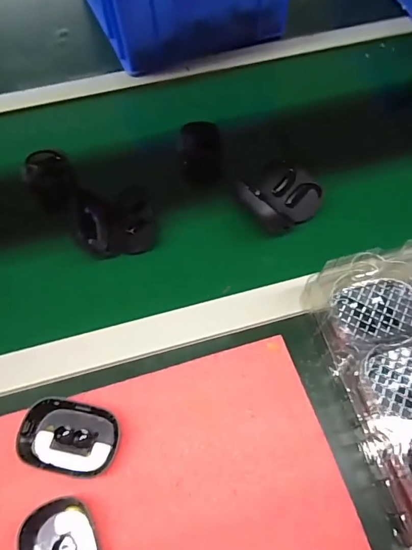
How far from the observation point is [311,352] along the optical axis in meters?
0.410

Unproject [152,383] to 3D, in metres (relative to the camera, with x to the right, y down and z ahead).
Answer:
(-0.052, 0.106, 0.391)

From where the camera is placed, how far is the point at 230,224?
0.524 m

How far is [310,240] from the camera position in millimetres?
609

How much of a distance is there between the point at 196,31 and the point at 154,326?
1.618ft

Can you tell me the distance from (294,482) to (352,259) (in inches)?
8.29

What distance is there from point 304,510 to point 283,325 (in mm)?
168

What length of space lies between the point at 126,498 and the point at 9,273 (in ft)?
1.006

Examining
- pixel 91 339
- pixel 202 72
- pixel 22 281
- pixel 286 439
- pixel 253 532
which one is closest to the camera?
pixel 253 532

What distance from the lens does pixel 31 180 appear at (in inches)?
20.30

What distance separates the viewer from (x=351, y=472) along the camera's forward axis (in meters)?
0.356

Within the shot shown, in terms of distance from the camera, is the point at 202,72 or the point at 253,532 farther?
the point at 202,72

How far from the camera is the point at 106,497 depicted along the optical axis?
34.3 cm

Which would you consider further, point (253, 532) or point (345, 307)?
point (345, 307)

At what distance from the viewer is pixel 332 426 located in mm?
373

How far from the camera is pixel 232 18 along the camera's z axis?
64.7 cm

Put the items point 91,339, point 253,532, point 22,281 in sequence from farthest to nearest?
point 22,281 → point 91,339 → point 253,532

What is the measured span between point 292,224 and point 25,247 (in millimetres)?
335

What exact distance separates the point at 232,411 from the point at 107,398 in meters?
0.119

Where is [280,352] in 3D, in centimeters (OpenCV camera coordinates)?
(7.4, 7.7, 40.0)

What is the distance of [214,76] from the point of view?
0.657 metres

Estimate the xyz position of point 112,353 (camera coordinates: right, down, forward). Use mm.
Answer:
(-97, 81, 419)

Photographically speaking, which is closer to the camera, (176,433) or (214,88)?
(176,433)
